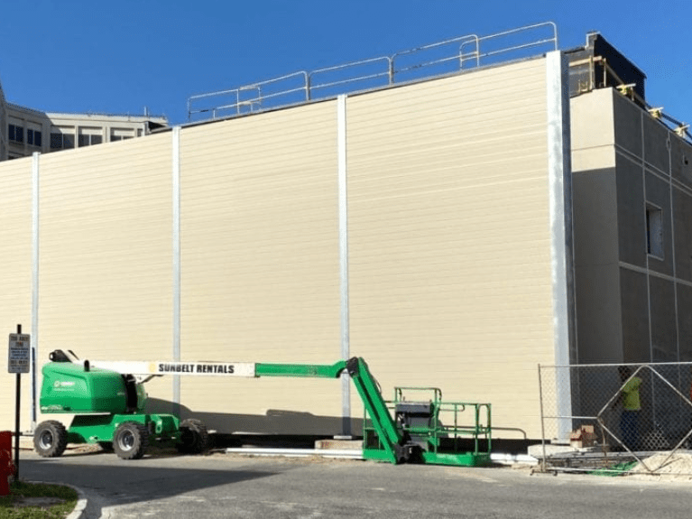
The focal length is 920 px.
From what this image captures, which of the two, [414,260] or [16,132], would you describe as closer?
[414,260]

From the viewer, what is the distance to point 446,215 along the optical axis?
20607 millimetres

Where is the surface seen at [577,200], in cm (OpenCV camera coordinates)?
(552, -140, 2213)

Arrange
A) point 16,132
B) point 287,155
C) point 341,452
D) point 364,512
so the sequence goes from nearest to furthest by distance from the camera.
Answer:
point 364,512, point 341,452, point 287,155, point 16,132

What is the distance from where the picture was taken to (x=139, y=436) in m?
19.1

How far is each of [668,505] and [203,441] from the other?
11446mm

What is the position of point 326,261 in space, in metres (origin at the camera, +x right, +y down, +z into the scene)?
(-0.48, 0.04, 21.87)

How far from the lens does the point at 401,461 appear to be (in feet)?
58.7

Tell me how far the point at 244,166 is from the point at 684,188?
1272 cm

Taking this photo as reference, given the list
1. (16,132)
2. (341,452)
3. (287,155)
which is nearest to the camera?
(341,452)

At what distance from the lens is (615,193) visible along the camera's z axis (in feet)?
71.1

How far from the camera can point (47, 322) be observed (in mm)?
25494

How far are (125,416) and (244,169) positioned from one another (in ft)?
22.6

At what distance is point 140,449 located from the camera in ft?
62.7

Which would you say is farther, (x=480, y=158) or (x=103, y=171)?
(x=103, y=171)

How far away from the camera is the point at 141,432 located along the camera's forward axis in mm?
19139

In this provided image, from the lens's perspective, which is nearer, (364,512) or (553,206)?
(364,512)

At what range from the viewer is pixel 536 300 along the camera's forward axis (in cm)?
1932

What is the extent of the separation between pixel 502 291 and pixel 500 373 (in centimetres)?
173

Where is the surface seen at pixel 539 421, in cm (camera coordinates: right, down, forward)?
(397, 334, 1907)

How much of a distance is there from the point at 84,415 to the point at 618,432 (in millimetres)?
12084

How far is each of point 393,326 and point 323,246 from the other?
2653 mm

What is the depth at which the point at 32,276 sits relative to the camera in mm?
25940
